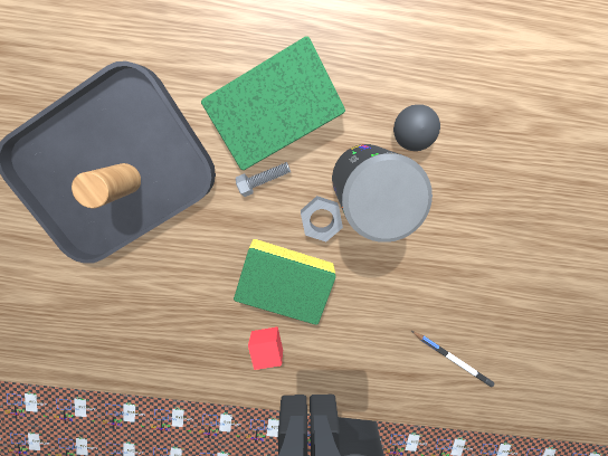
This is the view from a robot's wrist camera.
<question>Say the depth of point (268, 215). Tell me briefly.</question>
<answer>Looks like 42.0 centimeters.</answer>
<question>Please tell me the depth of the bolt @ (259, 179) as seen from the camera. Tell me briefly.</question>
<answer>Maybe 39.7 centimeters.</answer>
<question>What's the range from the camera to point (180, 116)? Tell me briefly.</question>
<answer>The camera is 38.2 centimeters from point (180, 116).</answer>
